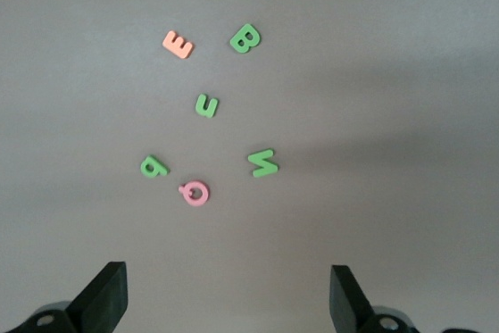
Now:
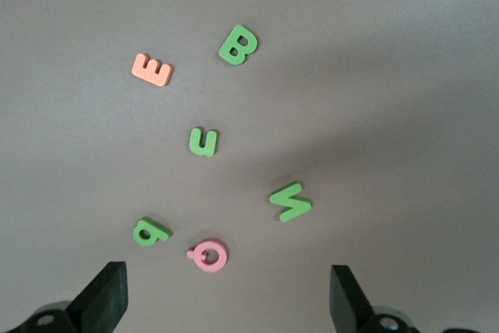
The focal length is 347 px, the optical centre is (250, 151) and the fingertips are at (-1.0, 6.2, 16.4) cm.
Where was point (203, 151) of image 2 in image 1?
[205, 112]
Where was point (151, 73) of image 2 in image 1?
[177, 47]
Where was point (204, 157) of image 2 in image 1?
[205, 117]
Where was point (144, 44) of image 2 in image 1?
[175, 24]
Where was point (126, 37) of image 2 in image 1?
[163, 15]
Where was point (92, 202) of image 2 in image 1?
[114, 136]
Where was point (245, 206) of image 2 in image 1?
[229, 160]
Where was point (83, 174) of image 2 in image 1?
[111, 114]
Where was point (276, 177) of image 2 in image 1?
[256, 142]
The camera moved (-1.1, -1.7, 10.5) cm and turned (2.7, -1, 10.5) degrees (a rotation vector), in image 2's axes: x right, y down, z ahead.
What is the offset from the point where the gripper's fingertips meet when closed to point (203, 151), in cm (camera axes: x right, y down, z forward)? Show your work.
Match in image 1: (205, 112)
Lens distortion: small
With the camera's turn undone = (205, 112) rotated by (-2.7, 1, -10.5) degrees = (206, 137)
Shift in y = 137 − 151 = -14 px
Pixels from centre = 137 − 151 = -14 px
Depth = (focal length × move down − pixels from centre × move ahead) / shift = (347 × (-1.7) − (-14) × 10.5) / (-14) = (-589.9 − (-147)) / (-14) = -442.9 / (-14) = 31.6 cm
Right of the camera = (x − centre x) × depth / focal length = (203 − 250) × 31.6 / 347 = -4.3 cm
Down from the camera = (y − centre y) × depth / focal length = (151 − 151) × 31.6 / 347 = 0.0 cm
From the fingertips = (right, down, depth) − fingertips = (-4.3, 0.0, 31.6) − (-1.0, 6.2, 16.4) = (-3.3, -6.2, 15.2) cm
Between the fingers? no
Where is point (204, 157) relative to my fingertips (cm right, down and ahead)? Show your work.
Match in image 1: (205, 117)
Lens distortion: small
With the camera's turn undone = (205, 117) rotated by (-2.7, 1, -10.5) degrees = (207, 142)
Shift in y = 142 − 157 = -15 px
Pixels from centre = 142 − 151 = -9 px
Depth = (focal length × move down − pixels from centre × move ahead) / shift = (347 × (-1.7) − (-9) × 10.5) / (-15) = (-589.9 − (-94.5)) / (-15) = -495.4 / (-15) = 33.0 cm
Right of the camera = (x − centre x) × depth / focal length = (204 − 250) × 33.0 / 347 = -4.4 cm
Down from the camera = (y − centre y) × depth / focal length = (157 − 151) × 33.0 / 347 = 0.6 cm
From the fingertips = (right, down, depth) − fingertips = (-4.4, 0.6, 33.0) − (-1.0, 6.2, 16.4) = (-3.4, -5.6, 16.6) cm
Between the fingers? no
